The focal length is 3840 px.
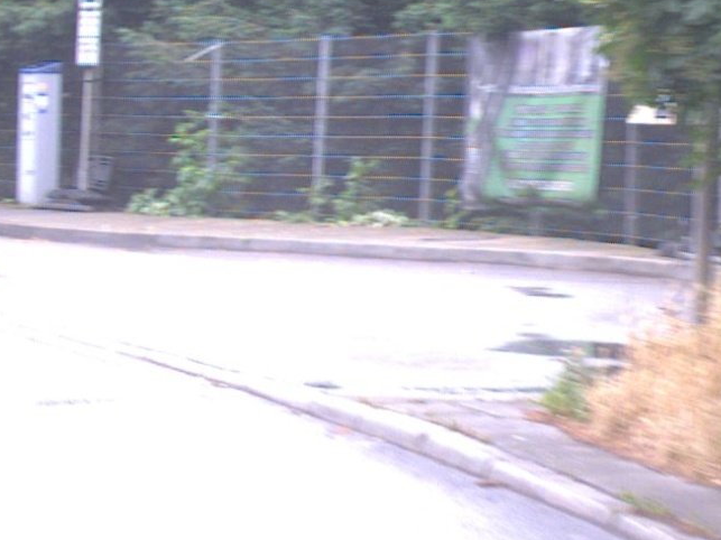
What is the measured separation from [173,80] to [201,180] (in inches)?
49.1

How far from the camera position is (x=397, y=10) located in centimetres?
4047

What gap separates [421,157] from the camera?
134 feet

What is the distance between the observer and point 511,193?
36.2 m

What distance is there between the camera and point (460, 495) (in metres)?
13.7

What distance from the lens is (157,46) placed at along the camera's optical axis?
45.6m

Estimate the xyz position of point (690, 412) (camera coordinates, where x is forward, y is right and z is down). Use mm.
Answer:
(14390, 1236, 532)

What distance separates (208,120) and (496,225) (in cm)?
872

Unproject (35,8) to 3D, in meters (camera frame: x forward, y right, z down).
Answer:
(44.69, -3.77, -3.02)

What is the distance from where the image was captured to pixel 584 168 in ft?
112

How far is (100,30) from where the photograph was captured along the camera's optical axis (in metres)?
45.0

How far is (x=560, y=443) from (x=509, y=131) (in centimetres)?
2168

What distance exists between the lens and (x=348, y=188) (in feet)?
130

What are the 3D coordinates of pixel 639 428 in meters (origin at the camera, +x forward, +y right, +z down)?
(14.64, 1.06, 0.60)

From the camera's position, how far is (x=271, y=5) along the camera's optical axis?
4383 centimetres

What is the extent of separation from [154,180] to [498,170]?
5.04 meters
